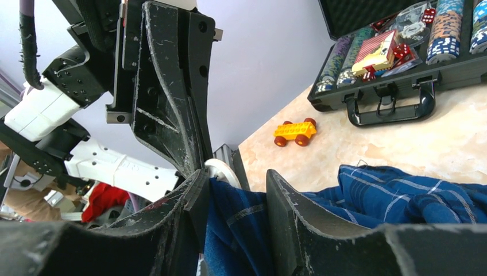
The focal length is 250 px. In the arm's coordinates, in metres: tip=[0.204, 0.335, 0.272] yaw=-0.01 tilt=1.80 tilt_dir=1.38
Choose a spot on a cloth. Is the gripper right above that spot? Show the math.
Cloth: at (235, 255)
Where the gripper would land: (237, 174)
Gap right in the picture ≈ -0.016 m
Gap up in the picture ≈ -0.036 m
Picture right, in the arm's axes = (cos(yaw), sin(yaw)) = (cos(-0.01), sin(-0.01)) = (1.000, -0.010)
Picture up, in the arm's axes = (-sin(yaw), cos(yaw)) = (0.010, 1.000)
Move = gap right · picture right + gap up · picture up = -0.016 · (1.000, -0.010) + (-0.036) · (0.010, 1.000) = (-0.016, -0.036) m
New position = tip + move = (0.204, 0.335) + (-0.016, -0.036) = (0.188, 0.299) m
Distance to move = √((-0.016)² + (-0.036)²) = 0.039 m
Lined up (within 0.02 m)? 0.039 ≥ 0.02, so no
